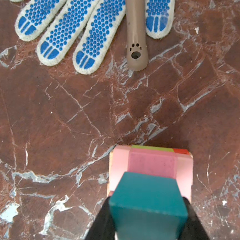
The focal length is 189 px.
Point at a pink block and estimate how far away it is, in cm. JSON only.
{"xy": [151, 165], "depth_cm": 12.1}
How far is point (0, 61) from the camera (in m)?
0.198
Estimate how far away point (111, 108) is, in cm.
18.9
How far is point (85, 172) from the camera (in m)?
0.186
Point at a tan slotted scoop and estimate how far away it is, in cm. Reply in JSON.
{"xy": [135, 16], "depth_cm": 18.3}
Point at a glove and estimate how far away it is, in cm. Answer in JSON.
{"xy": [71, 2], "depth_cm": 19.2}
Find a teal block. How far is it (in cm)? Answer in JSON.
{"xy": [147, 212], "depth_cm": 7.6}
